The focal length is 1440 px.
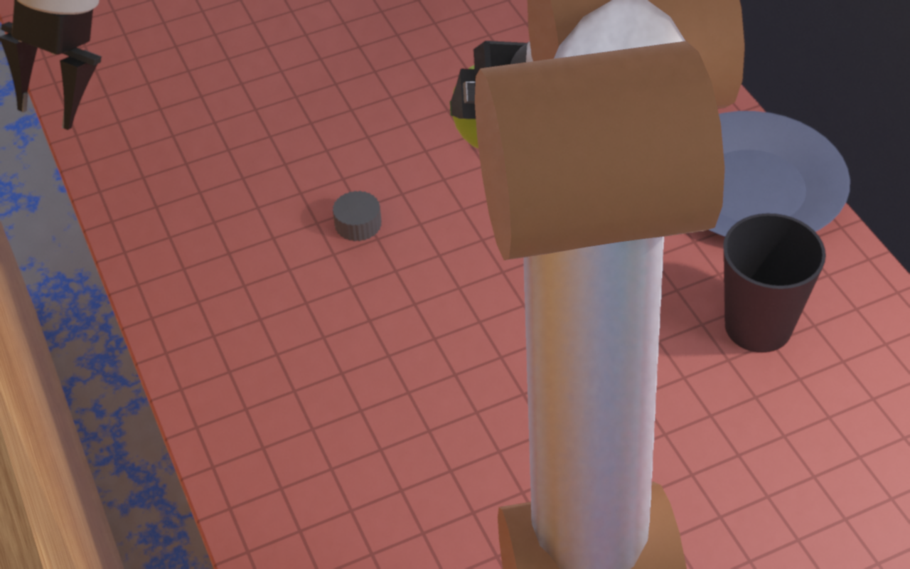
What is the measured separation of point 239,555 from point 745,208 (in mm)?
584

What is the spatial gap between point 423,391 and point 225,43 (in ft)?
1.723

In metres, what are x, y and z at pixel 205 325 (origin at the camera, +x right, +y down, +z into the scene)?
(-0.228, 0.037, 1.318)

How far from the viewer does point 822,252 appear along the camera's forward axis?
1.218 meters

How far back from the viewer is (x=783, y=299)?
120.8cm

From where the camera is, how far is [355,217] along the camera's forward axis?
1370 mm

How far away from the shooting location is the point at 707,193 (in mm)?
711

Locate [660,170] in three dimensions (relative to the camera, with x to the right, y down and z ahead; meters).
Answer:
(0.100, -0.055, 0.700)

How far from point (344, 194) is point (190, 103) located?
23.6 centimetres

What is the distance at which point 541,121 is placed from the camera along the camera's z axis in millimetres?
695

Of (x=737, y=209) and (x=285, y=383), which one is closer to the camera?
(x=285, y=383)

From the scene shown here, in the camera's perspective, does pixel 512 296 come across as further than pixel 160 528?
No

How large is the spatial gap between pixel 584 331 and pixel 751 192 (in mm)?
675

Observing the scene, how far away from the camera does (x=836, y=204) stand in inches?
53.90

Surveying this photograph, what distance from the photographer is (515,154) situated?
0.691m

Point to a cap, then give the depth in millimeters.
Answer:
(357, 215), 1371 millimeters

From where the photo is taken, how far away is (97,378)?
83.18 inches

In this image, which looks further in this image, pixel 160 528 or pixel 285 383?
pixel 160 528
